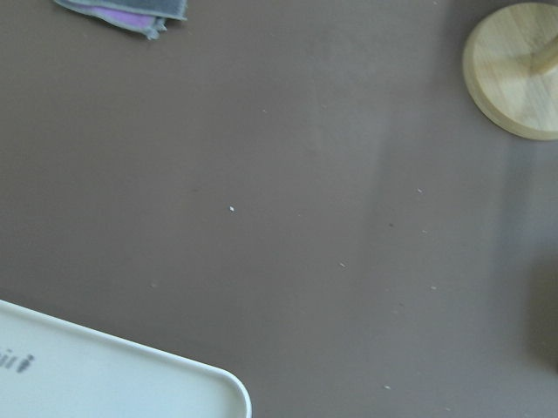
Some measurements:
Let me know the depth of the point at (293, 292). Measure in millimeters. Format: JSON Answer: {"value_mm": 361}
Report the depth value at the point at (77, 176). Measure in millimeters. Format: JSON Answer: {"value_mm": 375}
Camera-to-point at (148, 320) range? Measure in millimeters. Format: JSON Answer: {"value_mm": 352}
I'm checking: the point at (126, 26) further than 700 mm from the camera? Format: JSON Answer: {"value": false}
